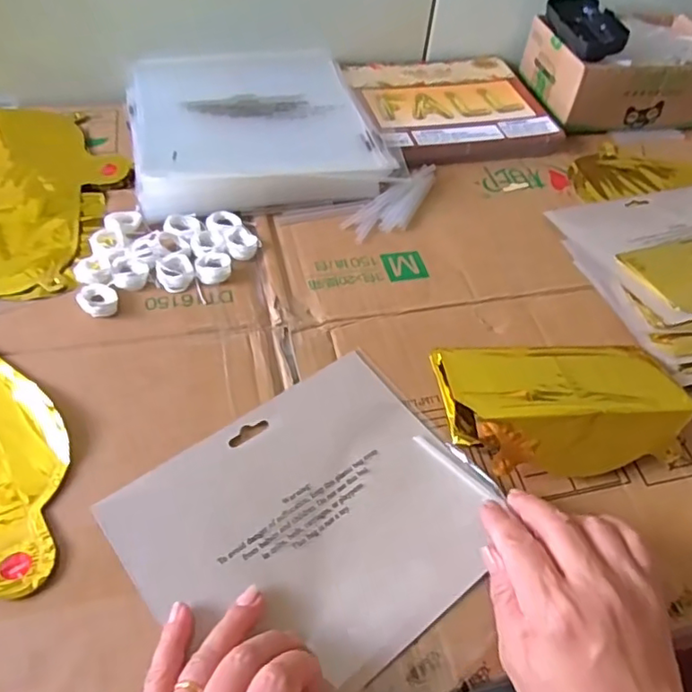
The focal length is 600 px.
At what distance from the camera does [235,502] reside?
35.0 cm

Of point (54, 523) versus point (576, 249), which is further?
point (576, 249)

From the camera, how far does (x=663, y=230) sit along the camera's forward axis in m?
0.510

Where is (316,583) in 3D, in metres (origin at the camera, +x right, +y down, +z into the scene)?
(-0.016, 0.132, 0.331)

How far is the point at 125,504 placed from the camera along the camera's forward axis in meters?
0.341

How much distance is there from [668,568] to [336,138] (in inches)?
16.99

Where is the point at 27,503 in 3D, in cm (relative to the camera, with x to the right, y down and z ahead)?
(-18.4, 9.1, 34.5)

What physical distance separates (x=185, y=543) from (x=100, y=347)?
0.524 ft

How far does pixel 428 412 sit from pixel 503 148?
0.323 meters

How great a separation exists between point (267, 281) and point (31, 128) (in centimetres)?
30.7

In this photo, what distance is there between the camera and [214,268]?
465mm

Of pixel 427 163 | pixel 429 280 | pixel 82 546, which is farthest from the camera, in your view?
pixel 427 163

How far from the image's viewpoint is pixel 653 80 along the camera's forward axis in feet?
1.969

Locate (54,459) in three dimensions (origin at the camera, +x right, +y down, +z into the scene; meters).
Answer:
(-0.173, 0.067, 0.355)

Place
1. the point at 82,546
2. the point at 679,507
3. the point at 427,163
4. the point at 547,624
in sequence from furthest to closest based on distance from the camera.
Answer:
the point at 427,163 → the point at 679,507 → the point at 82,546 → the point at 547,624

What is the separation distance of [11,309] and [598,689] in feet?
1.409

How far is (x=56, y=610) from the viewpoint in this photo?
1.022 feet

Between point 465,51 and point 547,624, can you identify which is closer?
point 547,624

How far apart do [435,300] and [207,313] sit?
174mm

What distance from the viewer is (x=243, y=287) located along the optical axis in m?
0.464

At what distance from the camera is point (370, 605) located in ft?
1.073

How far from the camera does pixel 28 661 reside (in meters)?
0.298

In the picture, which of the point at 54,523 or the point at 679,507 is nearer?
the point at 54,523
